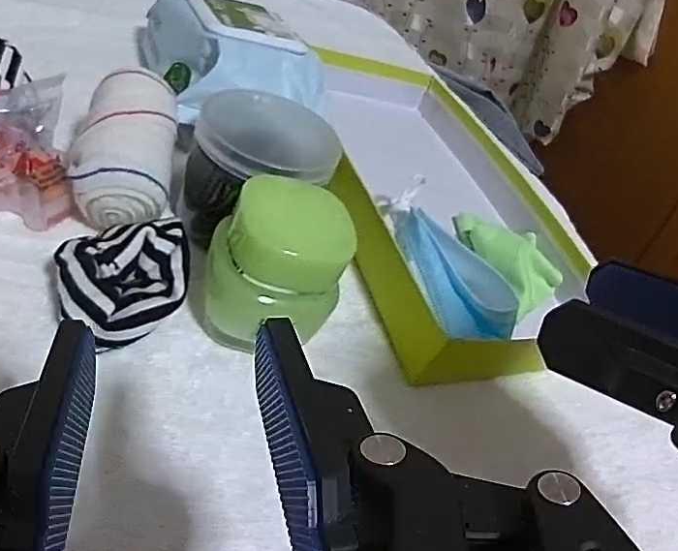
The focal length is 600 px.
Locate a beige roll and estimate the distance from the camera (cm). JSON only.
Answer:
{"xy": [124, 146], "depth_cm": 24.2}

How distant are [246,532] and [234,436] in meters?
0.039

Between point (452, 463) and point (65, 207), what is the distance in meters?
0.207

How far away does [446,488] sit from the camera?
0.261ft

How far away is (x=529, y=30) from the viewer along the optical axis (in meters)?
1.068

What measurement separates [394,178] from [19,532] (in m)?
0.362

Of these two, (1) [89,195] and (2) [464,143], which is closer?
(1) [89,195]

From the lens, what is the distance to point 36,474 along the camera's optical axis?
0.236ft

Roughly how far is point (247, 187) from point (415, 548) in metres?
0.180

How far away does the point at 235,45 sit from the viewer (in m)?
0.305

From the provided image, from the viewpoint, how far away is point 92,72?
35.2 centimetres

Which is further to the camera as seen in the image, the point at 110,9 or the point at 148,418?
the point at 110,9

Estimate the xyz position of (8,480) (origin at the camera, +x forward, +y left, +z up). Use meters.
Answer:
(0.070, 0.043, -0.030)

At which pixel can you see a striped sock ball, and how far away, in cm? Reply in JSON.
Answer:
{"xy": [124, 279], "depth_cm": 21.3}

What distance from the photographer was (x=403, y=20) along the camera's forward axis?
3.311 feet

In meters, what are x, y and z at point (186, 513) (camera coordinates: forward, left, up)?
(0.187, 0.046, -0.082)

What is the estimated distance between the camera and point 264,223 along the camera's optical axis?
8.60 inches

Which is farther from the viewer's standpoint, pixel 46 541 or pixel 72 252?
pixel 72 252

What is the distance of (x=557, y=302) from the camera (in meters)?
0.377
